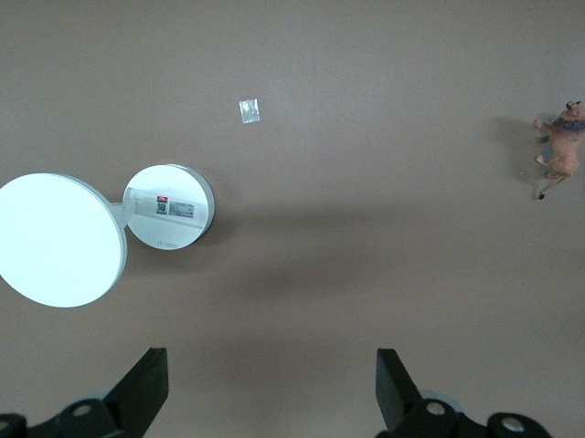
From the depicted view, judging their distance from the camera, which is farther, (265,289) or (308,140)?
(265,289)

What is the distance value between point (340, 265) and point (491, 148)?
27.0cm

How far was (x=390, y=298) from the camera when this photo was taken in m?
0.541

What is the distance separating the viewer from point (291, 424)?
1.927 feet

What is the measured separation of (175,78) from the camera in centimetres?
47.6

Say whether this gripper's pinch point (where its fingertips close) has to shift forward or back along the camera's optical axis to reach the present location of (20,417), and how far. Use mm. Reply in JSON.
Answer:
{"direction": "back", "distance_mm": 64}

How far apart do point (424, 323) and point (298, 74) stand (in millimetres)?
414

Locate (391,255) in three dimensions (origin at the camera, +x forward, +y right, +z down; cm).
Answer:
(52.7, 14.3, 4.8)

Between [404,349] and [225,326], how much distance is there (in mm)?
284

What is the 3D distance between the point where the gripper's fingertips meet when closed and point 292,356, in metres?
0.424

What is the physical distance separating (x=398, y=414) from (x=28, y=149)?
1.914 feet

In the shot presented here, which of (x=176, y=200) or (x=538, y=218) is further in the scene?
(x=538, y=218)

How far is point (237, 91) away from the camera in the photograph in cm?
48.0

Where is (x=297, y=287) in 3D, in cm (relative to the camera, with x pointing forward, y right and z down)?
(53.8, 0.3, 9.9)

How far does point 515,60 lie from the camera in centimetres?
47.1

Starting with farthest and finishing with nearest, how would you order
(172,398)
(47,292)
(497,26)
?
(172,398) → (497,26) → (47,292)

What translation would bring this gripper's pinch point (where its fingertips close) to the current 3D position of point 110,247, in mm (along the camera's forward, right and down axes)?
(129, -144, -42)

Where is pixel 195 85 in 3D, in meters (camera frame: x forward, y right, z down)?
(0.478, -0.136, -0.187)

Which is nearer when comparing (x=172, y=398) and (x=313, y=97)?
(x=313, y=97)

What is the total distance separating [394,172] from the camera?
502mm

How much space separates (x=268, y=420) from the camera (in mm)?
586

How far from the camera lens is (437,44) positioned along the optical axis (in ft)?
1.532

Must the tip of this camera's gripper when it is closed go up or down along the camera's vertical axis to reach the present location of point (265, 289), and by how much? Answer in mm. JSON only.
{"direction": "down", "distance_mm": 39}

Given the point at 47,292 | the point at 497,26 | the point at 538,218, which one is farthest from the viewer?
the point at 538,218

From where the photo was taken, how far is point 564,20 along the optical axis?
18.16 inches

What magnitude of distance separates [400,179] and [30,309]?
598mm

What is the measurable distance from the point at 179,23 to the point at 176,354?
485 mm
